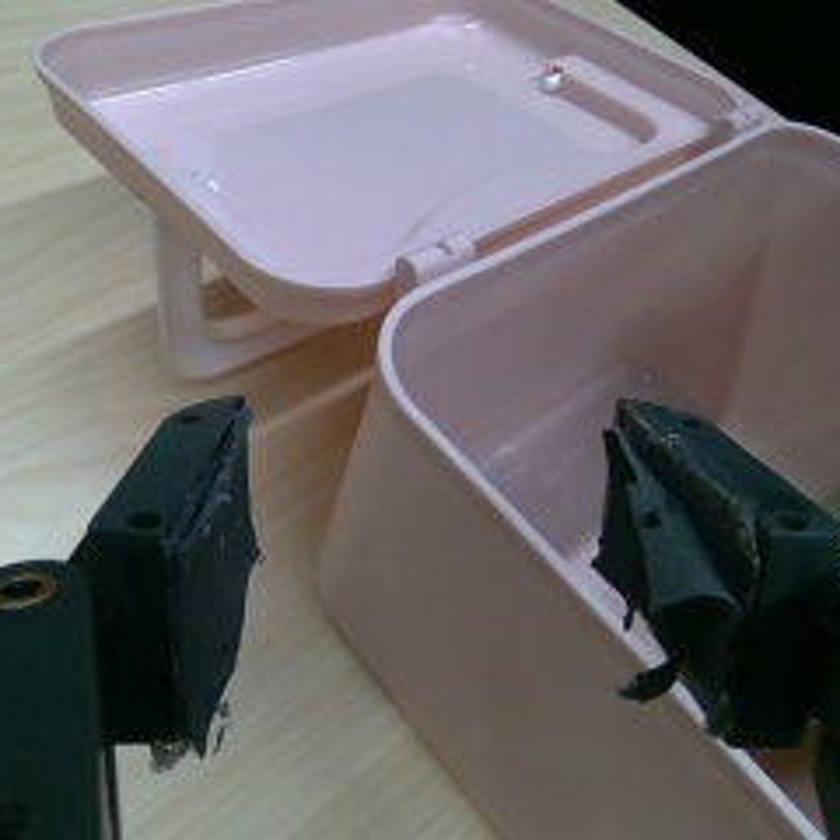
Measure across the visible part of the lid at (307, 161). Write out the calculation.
Physical span ~ 18.4 cm
Opposite edges: (103, 161), (680, 161)
Apparent span = 680 - 103 = 577 px
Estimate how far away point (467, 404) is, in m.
0.258
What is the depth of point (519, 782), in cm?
19.8
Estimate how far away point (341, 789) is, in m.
0.229
